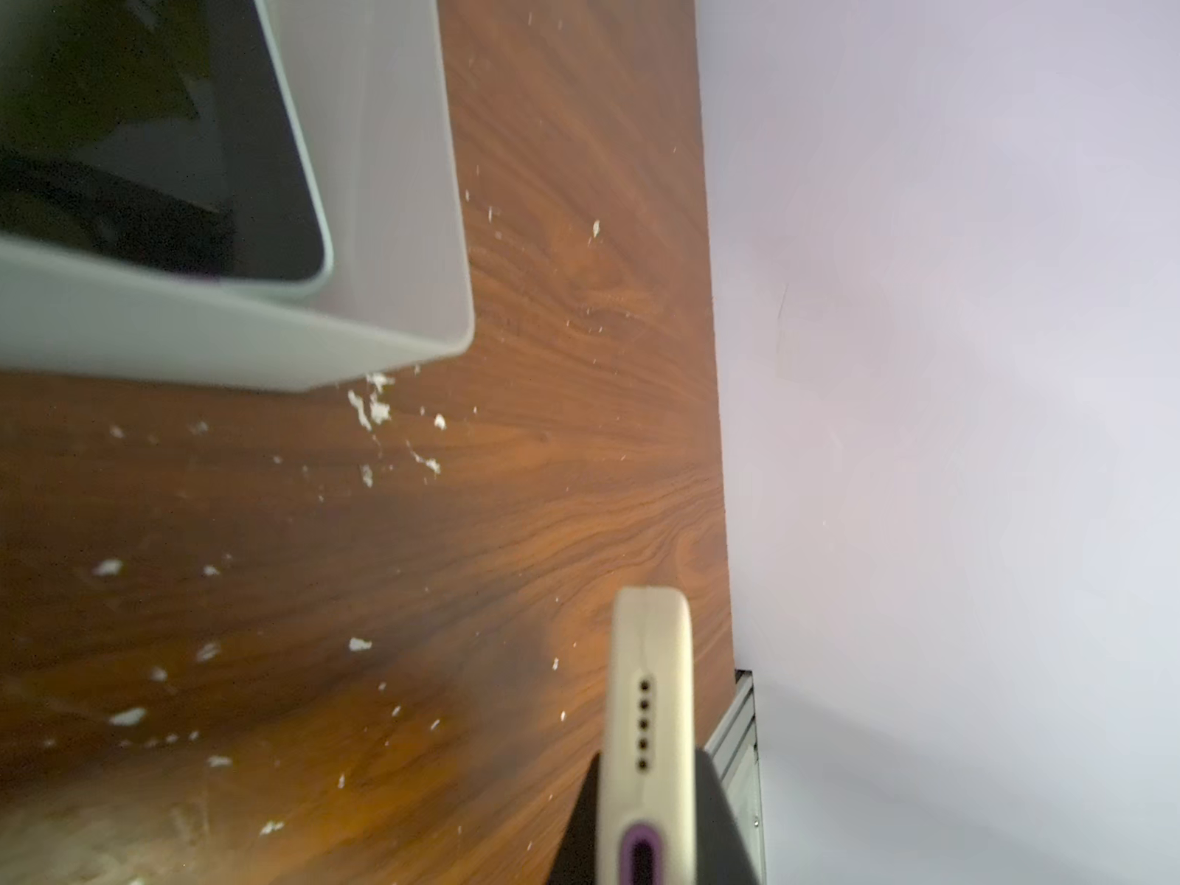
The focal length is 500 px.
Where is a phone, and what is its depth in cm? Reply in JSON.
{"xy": [646, 813], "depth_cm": 6.0}
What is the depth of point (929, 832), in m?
0.458
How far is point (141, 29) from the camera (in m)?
0.098
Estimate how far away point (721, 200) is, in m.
0.523
